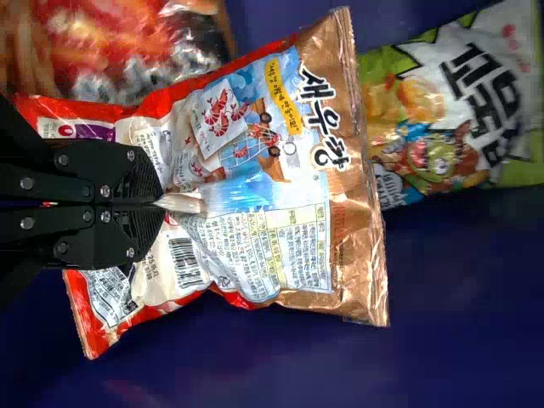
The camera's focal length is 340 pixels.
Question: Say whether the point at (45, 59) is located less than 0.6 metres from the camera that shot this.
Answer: Yep

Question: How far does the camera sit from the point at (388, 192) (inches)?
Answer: 11.4 inches from the camera.

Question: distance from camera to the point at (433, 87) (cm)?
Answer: Looks like 26.8 centimetres.

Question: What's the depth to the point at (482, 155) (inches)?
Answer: 11.1 inches from the camera.

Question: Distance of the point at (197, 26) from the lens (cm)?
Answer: Estimated at 25.6 centimetres.

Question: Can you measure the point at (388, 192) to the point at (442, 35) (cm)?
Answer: Roughly 13.8 centimetres.

